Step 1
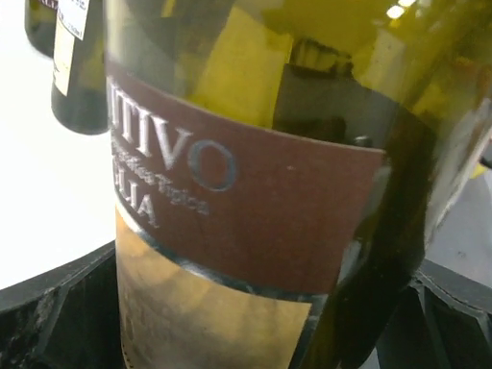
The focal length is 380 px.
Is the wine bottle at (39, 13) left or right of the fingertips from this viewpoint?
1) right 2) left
2) left
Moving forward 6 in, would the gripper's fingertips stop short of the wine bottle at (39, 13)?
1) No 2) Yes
2) Yes
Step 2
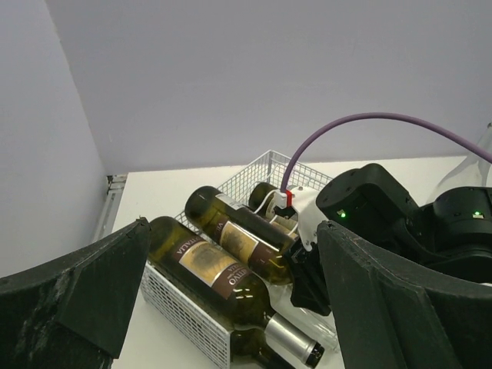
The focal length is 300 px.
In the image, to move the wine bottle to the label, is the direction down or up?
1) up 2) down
2) down
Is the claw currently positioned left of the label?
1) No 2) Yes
1) No
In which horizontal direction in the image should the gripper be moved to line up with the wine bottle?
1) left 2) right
1) left
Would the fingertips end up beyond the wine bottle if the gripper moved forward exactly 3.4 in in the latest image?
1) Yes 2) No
2) No
